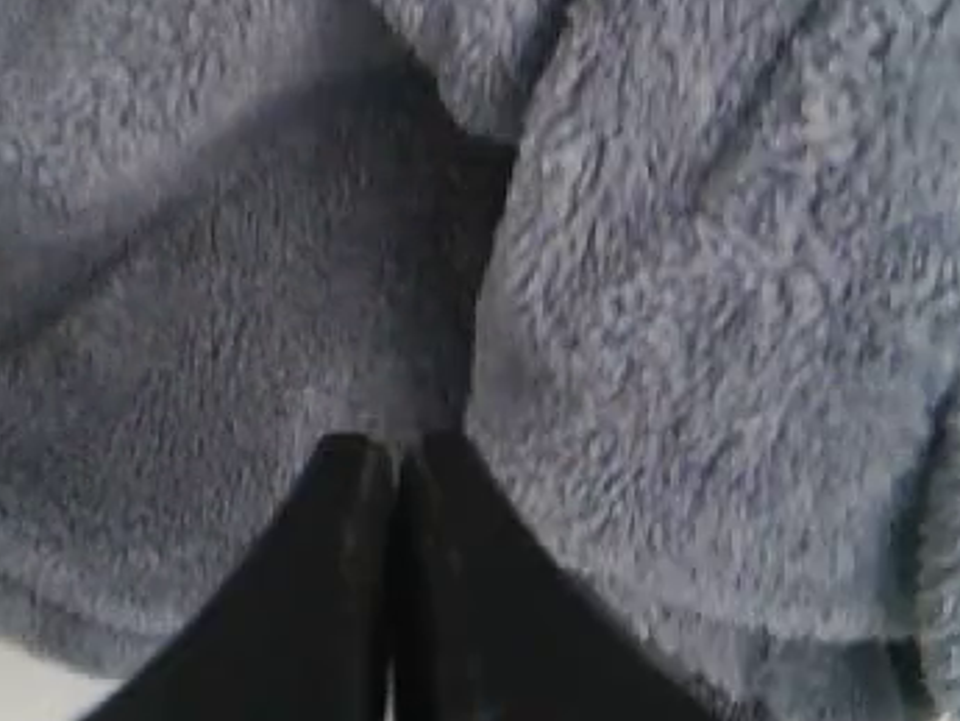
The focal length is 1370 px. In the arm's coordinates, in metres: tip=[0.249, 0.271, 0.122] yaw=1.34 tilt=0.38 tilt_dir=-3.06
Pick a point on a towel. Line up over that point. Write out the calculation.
Towel: at (602, 112)
Spot straight below the gripper: (451, 437)
Offset right in the picture ≈ 0.021 m
Offset up in the picture ≈ 0.048 m
Picture right, in the arm's axes = (cos(yaw), sin(yaw)) = (cos(1.34), sin(1.34)) = (0.229, 0.973)
Picture up, in the arm's axes = (-sin(yaw), cos(yaw)) = (-0.973, 0.229)
Move = offset right × picture right + offset up × picture up = 0.021 × (0.229, 0.973) + 0.048 × (-0.973, 0.229) = (-0.042, 0.031) m
New position = tip + move = (0.249, 0.271) + (-0.042, 0.031) = (0.207, 0.302) m
Length of the move = √((-0.042)² + 0.031²) = 0.052 m
Already lined up (within 0.02 m)? 0.052 ≥ 0.02, so no
